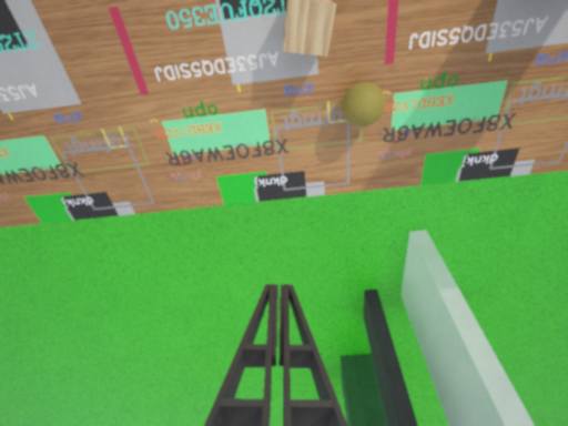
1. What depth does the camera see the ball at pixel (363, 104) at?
It's 30.6 cm away.
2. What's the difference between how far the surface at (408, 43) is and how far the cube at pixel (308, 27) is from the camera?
The surface at (408, 43) sits 4.3 cm further back.
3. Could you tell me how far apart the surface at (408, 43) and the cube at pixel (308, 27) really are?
Straight line: 10.8 cm.
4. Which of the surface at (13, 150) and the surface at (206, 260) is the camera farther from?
The surface at (206, 260) is the more distant one.
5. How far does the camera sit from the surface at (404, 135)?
Approximately 36.9 cm.
